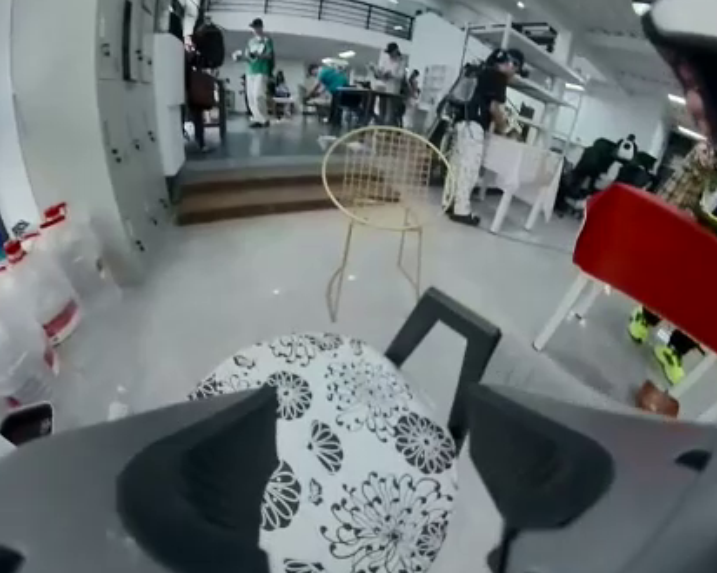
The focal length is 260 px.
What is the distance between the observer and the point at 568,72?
2146 millimetres

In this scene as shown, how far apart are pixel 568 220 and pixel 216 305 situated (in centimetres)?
369.2

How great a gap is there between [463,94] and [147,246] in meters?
2.266

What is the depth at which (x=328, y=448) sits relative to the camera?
0.307 metres

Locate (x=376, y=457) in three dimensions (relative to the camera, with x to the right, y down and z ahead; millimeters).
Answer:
(19, 215, 304)

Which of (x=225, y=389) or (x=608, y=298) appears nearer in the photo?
(x=225, y=389)

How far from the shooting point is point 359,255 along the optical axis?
1543 millimetres

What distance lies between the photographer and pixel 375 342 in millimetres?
1042

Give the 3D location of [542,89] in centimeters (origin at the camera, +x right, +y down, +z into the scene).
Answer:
(215.1, -232.0, 218.4)

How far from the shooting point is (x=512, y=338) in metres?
1.109

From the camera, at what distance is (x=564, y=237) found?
2170 mm

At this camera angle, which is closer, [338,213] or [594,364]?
[594,364]

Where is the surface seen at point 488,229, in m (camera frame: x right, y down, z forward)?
(1.117, -0.488, 2.070)

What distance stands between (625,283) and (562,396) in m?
0.521

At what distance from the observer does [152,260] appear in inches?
49.73

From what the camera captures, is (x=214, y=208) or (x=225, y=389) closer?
(x=225, y=389)

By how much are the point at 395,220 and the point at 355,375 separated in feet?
5.785

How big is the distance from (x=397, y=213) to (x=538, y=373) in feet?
5.209

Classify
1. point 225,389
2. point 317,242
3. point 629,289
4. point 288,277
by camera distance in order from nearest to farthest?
point 225,389, point 629,289, point 288,277, point 317,242

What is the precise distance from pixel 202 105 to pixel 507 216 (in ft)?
10.388

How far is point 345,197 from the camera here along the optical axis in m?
2.078

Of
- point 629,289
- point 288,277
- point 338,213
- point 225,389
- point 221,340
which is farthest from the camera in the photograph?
point 338,213

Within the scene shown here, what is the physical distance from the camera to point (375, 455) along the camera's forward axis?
12.04 inches
